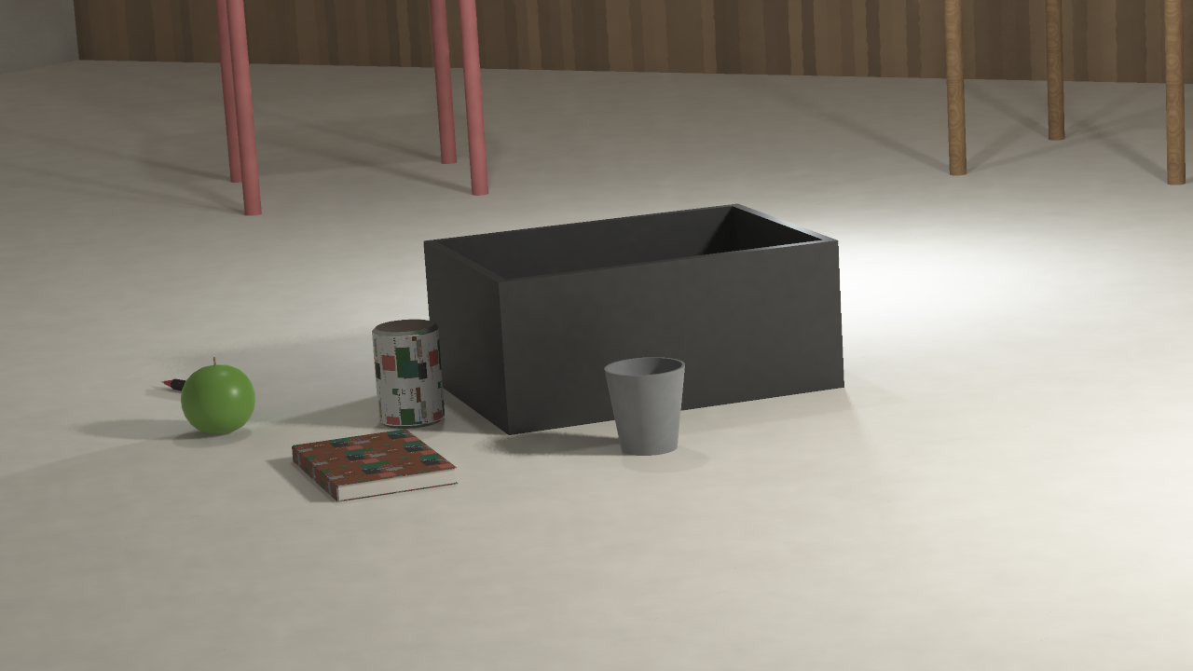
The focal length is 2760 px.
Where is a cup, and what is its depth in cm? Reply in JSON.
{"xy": [646, 403], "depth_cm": 286.6}
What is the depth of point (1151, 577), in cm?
238.5
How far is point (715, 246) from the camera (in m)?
3.36
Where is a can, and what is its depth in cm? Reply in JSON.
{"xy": [408, 374], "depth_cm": 304.6}
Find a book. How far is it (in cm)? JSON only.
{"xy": [373, 465], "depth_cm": 284.5}
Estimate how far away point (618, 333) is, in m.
3.03
